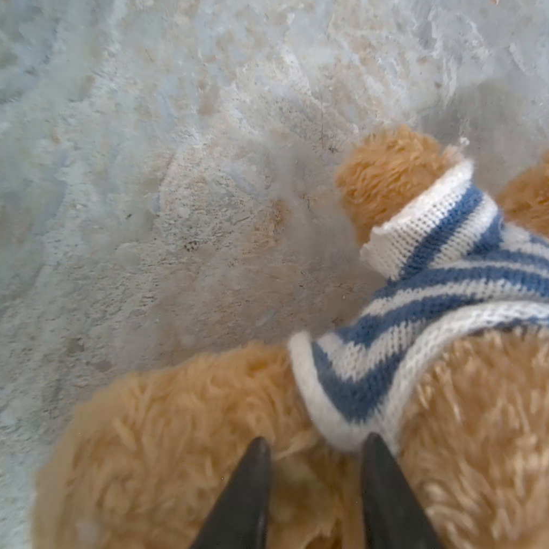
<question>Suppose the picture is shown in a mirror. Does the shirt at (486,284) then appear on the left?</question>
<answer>Yes</answer>
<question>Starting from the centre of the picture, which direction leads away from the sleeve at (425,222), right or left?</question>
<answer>Left</answer>
